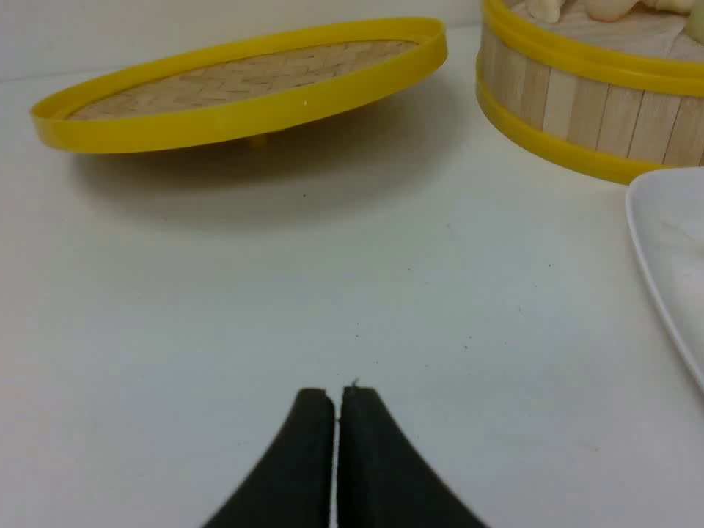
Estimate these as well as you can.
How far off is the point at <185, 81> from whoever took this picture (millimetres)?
510 mm
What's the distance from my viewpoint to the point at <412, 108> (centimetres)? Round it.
47 cm
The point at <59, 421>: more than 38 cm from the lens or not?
No
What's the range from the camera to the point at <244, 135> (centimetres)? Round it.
33 cm
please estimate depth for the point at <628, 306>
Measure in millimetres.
315 mm
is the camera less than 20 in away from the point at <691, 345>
Yes
